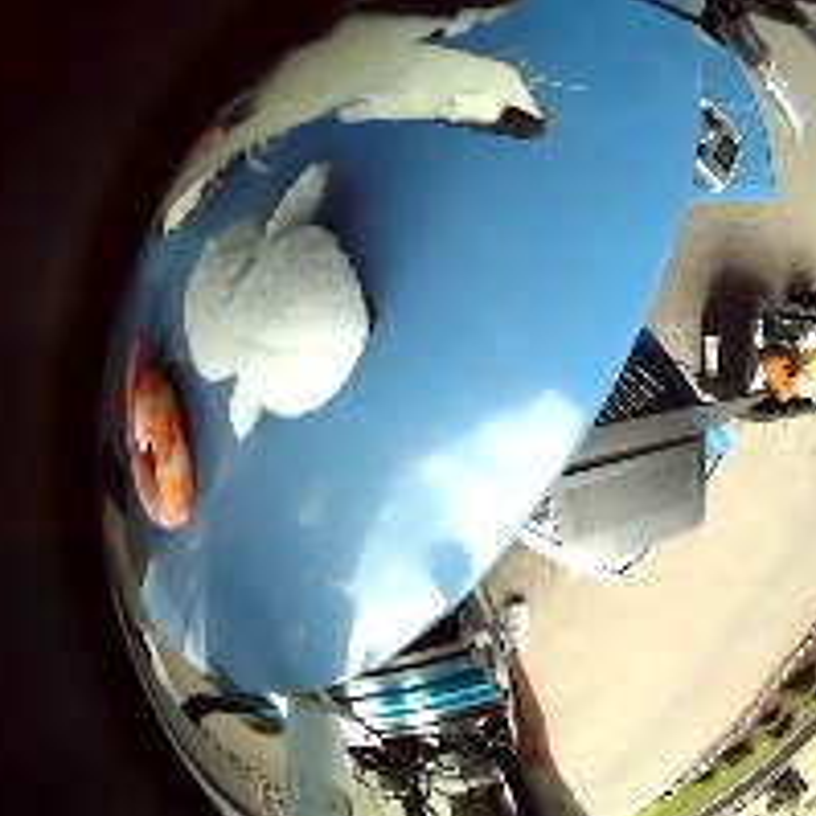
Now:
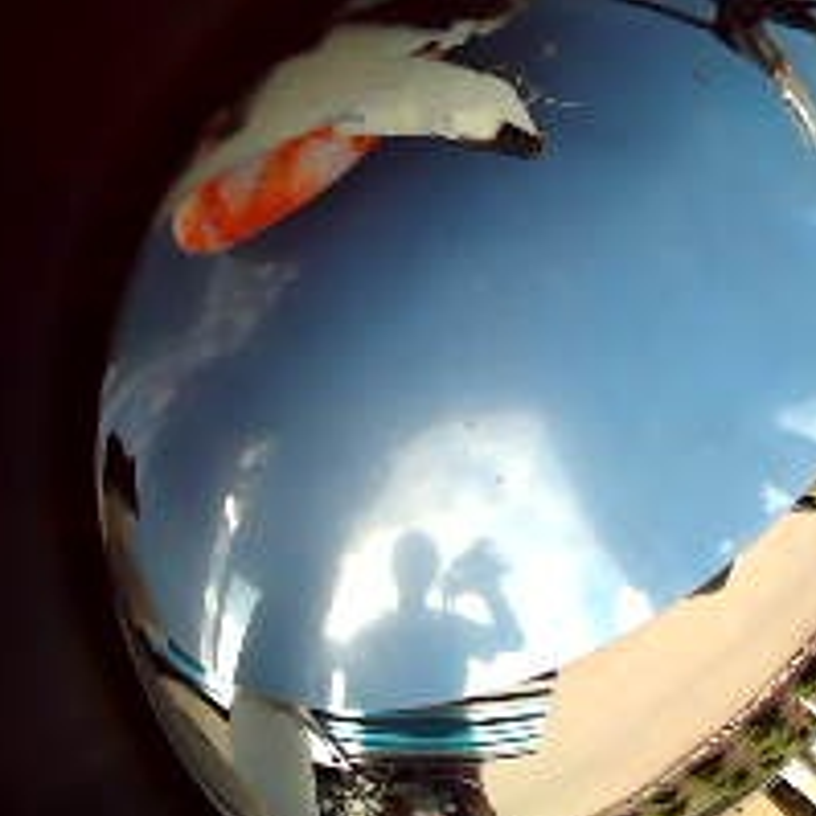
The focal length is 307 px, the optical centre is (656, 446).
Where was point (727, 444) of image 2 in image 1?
[399, 445]
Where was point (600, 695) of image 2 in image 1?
[664, 635]
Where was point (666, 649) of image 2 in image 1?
[714, 578]
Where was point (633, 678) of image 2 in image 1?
[691, 613]
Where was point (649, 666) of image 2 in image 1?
[703, 597]
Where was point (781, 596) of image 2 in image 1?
out of view
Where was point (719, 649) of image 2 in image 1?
[772, 565]
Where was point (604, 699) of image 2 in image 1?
[670, 638]
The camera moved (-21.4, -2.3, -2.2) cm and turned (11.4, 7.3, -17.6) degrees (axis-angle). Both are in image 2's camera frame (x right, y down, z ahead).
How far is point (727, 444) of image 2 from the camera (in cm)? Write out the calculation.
Same point in image 1: (399, 445)
Lens distortion: too large to triangulate
Estimated depth ≈ 16.0 cm
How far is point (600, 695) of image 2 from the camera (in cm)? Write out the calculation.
Same point in image 1: (664, 635)
Lens distortion: too large to triangulate
Estimated depth ≈ 135.3 cm
